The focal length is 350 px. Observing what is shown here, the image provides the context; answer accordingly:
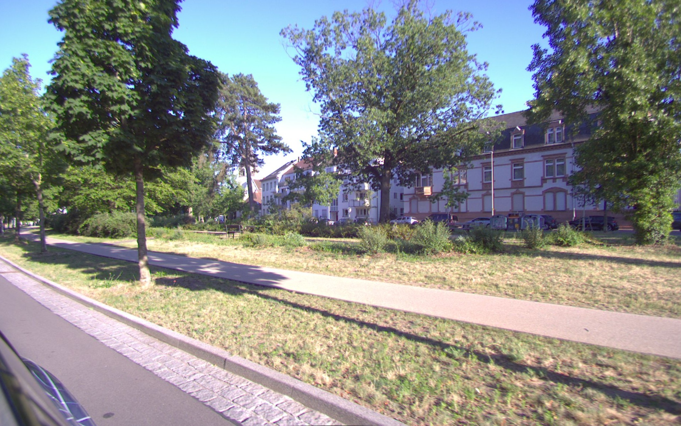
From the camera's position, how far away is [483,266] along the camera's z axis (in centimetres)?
907

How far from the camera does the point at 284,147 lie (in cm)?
5179

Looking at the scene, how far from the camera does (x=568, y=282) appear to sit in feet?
23.1

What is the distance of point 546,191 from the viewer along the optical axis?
41.2 m

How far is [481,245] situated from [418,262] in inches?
85.7

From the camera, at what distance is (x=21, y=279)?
10.4m

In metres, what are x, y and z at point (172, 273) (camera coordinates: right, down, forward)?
(-4.64, 1.71, 10.10)

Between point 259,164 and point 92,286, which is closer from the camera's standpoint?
point 92,286

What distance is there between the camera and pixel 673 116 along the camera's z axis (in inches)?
455

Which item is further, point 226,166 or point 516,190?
point 226,166

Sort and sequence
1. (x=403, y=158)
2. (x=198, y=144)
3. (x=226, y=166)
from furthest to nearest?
1. (x=226, y=166)
2. (x=403, y=158)
3. (x=198, y=144)

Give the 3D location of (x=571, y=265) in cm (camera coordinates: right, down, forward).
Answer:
(585, 128, 876)

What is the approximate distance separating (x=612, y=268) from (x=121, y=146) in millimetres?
10922

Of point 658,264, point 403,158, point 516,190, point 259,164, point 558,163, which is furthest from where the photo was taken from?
point 259,164

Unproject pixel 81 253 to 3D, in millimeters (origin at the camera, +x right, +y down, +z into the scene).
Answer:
(-12060, 1932, 16819)

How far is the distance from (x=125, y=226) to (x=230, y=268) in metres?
18.8

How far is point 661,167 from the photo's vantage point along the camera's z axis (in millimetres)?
11711

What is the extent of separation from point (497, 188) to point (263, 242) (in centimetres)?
3899

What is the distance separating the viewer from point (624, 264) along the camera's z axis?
8664mm

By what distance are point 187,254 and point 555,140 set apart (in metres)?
41.9

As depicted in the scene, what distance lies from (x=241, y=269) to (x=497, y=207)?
42222 millimetres

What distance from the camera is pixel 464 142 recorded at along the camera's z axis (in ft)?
110
